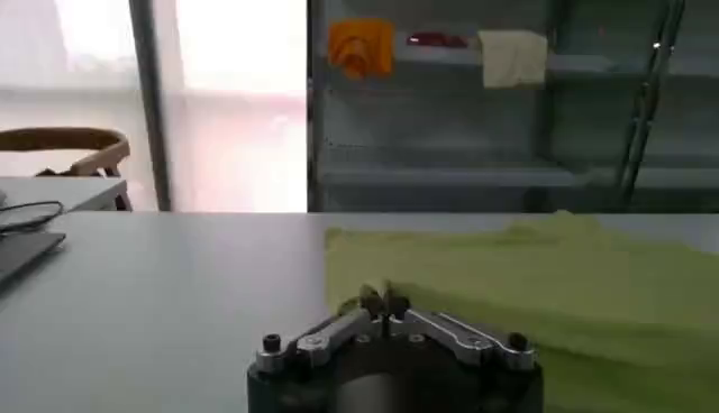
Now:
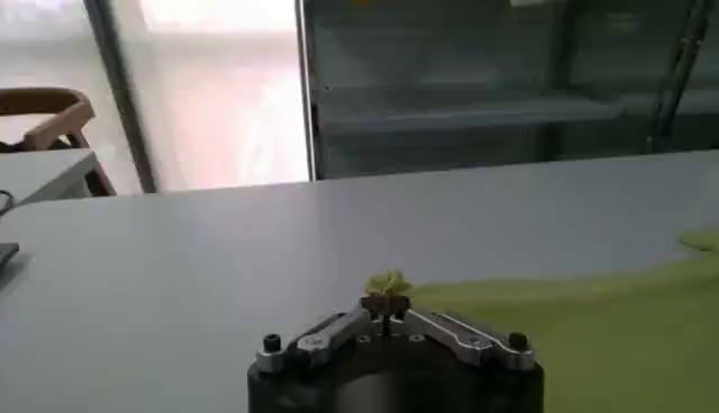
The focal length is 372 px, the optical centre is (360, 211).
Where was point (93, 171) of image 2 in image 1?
[120, 196]
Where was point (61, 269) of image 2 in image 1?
[91, 255]
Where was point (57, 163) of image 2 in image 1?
[96, 186]
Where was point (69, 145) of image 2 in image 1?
[105, 176]
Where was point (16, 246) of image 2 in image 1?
[63, 235]
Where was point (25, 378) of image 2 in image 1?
[63, 310]
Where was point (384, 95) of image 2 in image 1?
[380, 154]
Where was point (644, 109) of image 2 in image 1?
[608, 181]
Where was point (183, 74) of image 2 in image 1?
[210, 124]
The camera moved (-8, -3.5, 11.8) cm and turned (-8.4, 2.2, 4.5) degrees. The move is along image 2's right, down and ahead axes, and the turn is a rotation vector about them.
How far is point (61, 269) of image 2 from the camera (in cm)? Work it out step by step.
Match in image 1: (91, 255)
Lens distortion: small
Without the rotation = (91, 255) rotated by (8.4, -2.2, -4.5) degrees = (74, 223)
Parallax in y = 223 - 269 = -46 px
Pixels from centre = 223 - 211 = 12 px
Depth = (focal length × move down - pixels from centre × move ahead) / parallax = (372 × (-3.5) - 12 × 11.8) / (-46) = (-1302 - 141.6) / (-46) = -1443.6 / (-46) = 31.4 cm
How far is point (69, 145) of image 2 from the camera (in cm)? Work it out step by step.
Match in image 1: (105, 176)
Lens distortion: small
Without the rotation = (105, 176) rotated by (8.4, -2.2, -4.5) degrees = (73, 140)
Parallax in y = 140 - 145 = -5 px, too small to triangulate
Depth ≈ 114.0 cm
